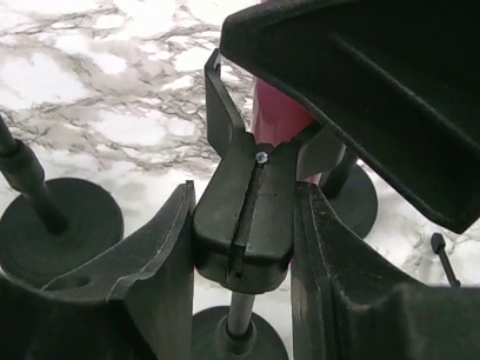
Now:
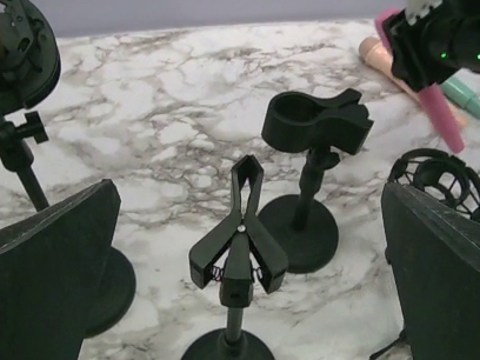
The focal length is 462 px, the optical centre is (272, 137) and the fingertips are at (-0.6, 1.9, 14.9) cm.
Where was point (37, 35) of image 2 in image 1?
out of view
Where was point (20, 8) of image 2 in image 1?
out of view
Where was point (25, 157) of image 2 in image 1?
out of view
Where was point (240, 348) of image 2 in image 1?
[245, 345]
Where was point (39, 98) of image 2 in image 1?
out of view
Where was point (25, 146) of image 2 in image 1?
out of view
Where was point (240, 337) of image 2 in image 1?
[247, 329]
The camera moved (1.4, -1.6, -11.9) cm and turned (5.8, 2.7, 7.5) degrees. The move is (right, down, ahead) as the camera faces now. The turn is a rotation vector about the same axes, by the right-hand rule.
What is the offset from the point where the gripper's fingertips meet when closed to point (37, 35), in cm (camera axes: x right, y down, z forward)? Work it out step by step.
In image 1: out of view, so can't triangulate
Depth by eye ≈ 33.1 cm
Right of the camera ≈ -17.0 cm
Down from the camera ≈ -7.3 cm
From the fingertips = (right, down, depth) − fingertips = (-17.0, -7.3, 33.1) − (-0.6, 1.9, 14.9) = (-16.4, -9.2, 18.2) cm
Between the fingers? no
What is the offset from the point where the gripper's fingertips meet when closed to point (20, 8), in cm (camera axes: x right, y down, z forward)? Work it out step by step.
In image 1: out of view, so can't triangulate
Depth by eye ≈ 31.8 cm
Right of the camera ≈ -17.6 cm
Down from the camera ≈ -9.0 cm
From the fingertips = (right, down, depth) − fingertips = (-17.6, -9.0, 31.8) − (-0.6, 1.9, 14.9) = (-17.0, -10.9, 16.9) cm
Between the fingers? no
